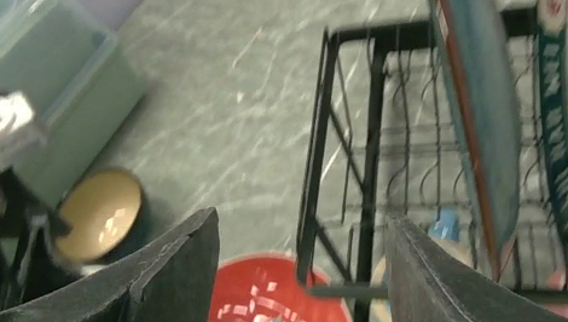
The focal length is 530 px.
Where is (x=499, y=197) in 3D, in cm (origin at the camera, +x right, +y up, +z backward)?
(8.4, -1.4, -19.9)

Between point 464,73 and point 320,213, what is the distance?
44.2cm

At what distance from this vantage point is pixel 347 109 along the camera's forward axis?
66.1cm

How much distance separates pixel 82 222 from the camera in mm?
673

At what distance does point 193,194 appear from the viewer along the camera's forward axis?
68.6cm

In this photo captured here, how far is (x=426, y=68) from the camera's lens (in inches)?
25.79

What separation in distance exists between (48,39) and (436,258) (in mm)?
670

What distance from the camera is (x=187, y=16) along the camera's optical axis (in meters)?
0.898

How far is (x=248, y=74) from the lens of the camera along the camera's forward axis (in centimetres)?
77.3

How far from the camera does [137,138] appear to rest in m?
0.775

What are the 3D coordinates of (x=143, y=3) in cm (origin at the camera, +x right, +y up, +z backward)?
(-25.3, 28.5, -96.2)

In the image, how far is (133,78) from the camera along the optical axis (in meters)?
0.782

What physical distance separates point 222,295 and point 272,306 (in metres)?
0.058

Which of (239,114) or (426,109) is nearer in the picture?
(426,109)

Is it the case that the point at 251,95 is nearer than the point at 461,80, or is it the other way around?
the point at 461,80

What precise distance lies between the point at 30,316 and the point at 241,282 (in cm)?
50.7

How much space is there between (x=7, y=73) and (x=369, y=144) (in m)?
0.434

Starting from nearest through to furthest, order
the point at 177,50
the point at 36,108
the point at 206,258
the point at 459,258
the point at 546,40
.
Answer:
1. the point at 206,258
2. the point at 546,40
3. the point at 459,258
4. the point at 36,108
5. the point at 177,50

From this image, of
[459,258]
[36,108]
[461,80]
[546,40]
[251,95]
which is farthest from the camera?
[251,95]

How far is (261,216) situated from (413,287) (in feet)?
1.771

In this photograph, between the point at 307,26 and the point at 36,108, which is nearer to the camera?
the point at 36,108

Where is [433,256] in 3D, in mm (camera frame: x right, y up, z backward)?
(30, -19, -104)

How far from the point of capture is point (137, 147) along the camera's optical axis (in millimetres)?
767
